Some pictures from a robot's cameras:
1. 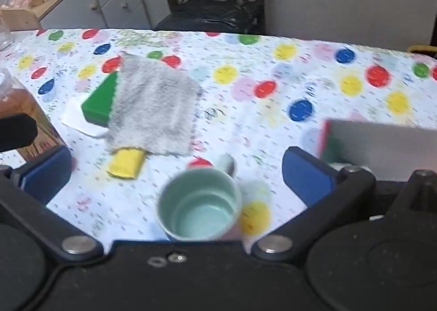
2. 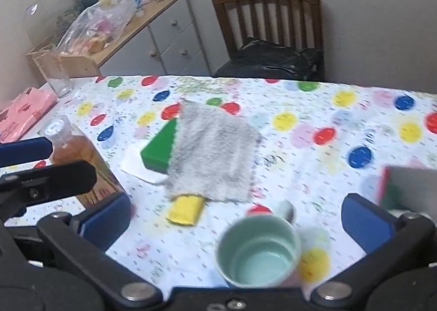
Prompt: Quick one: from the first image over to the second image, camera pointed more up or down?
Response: up

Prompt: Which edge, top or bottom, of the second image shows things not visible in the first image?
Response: top

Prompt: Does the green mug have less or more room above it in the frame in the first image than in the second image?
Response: less

